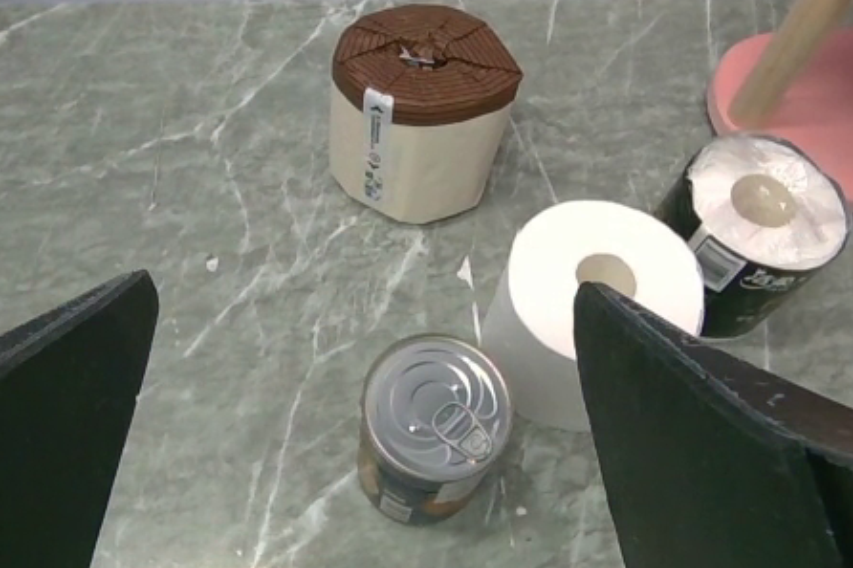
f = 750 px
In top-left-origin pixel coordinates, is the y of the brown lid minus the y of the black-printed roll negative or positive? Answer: negative
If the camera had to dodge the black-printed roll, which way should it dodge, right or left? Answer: left
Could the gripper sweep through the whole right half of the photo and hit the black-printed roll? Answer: yes
